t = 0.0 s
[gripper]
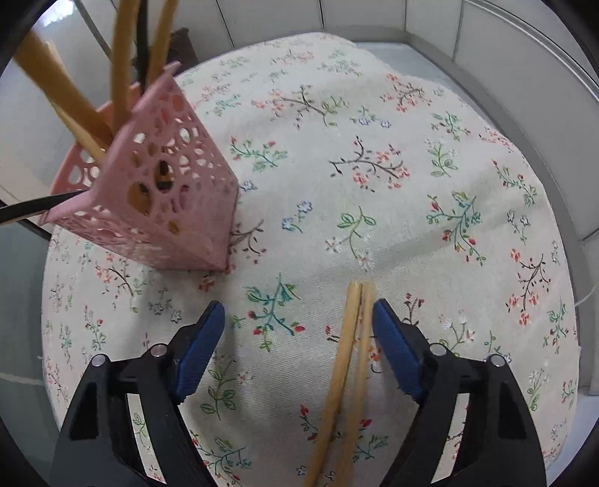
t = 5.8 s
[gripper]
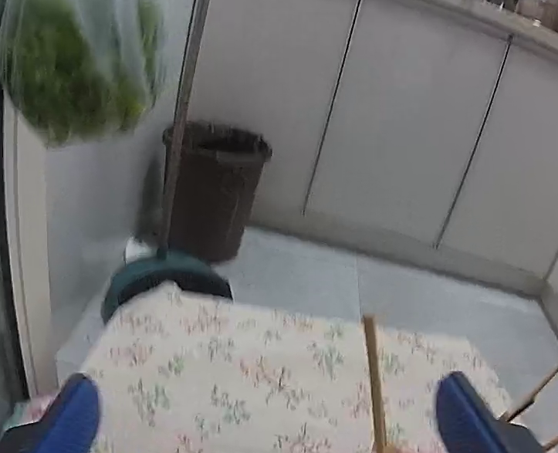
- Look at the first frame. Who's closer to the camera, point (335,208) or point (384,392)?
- point (384,392)
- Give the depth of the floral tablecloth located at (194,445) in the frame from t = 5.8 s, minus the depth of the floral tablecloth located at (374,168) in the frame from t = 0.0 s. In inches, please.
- 10.7 in
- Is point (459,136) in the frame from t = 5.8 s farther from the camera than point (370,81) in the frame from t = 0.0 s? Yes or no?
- yes
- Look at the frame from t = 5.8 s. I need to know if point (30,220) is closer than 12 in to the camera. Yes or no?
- no
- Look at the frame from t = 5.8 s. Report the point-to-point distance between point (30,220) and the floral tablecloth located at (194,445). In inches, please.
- approximately 10.4 in
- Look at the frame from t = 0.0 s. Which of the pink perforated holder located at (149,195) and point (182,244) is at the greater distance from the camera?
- point (182,244)
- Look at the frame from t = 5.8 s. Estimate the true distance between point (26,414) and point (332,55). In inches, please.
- approximately 41.4 in
